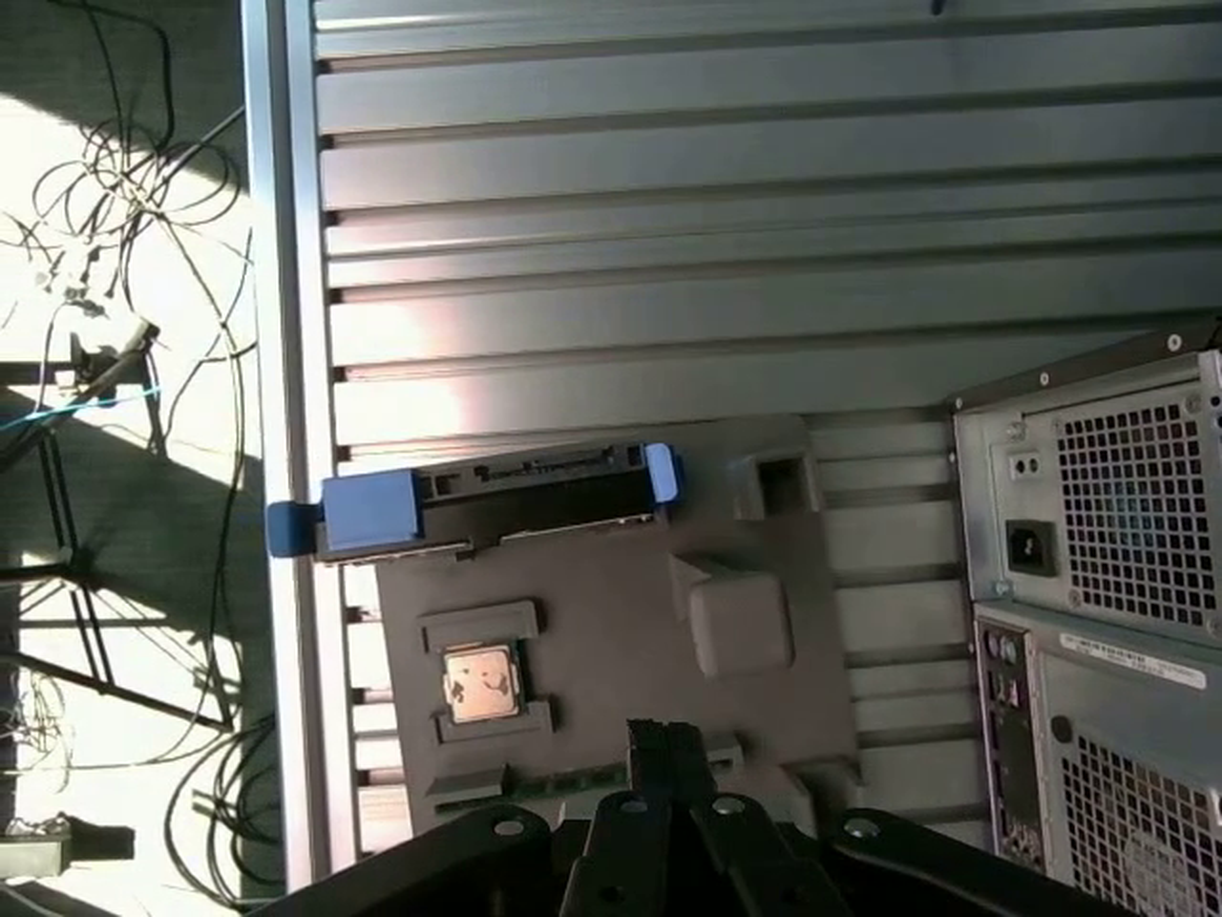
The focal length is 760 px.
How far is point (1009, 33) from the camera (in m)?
0.390
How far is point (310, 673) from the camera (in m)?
0.372
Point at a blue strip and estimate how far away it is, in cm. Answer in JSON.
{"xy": [659, 457], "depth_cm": 21.0}
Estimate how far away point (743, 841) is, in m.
0.100
